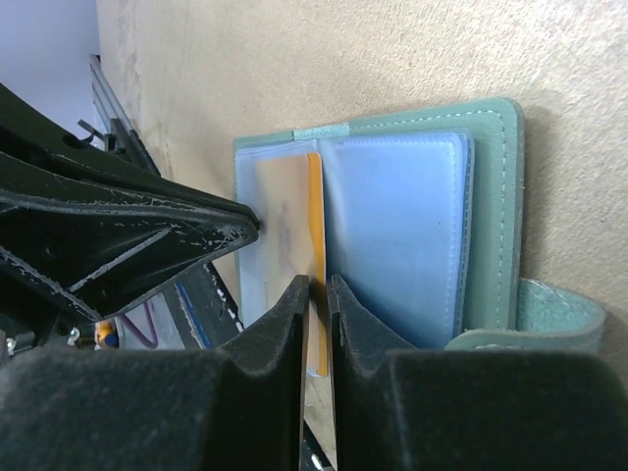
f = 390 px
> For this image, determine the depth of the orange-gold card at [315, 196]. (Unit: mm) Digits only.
144
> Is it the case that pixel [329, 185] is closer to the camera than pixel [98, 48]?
Yep
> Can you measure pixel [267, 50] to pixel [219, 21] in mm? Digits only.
61
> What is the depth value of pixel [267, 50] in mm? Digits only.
175
